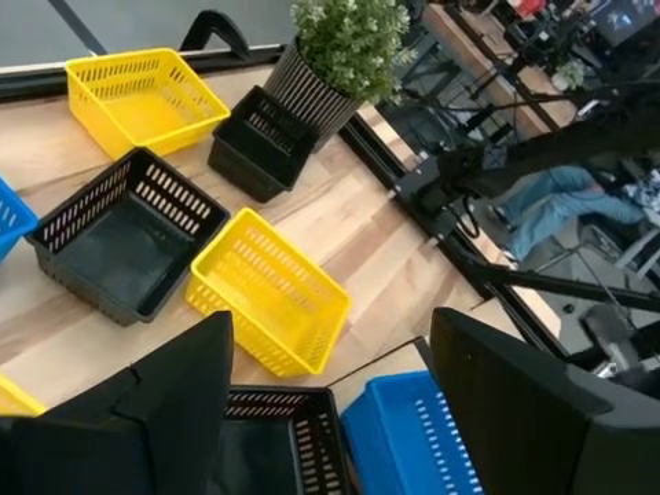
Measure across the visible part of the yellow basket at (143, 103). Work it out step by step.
Real size ≈ 16.1 cm
Opposite edges: (73, 113), (213, 94)
Size in pixels = √((213 - 73)² + (113 - 94)²) = 141 px
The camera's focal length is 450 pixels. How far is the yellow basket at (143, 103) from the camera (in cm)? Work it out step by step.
Depth = focal length × real size / size in pixels = 450 × 16.1 / 141 = 51.4 cm
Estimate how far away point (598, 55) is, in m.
2.79
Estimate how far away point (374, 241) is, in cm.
66.5
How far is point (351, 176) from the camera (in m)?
0.73
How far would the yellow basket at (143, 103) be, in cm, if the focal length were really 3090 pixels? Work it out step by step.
Depth = focal length × real size / size in pixels = 3090 × 16.1 / 141 = 352.8 cm
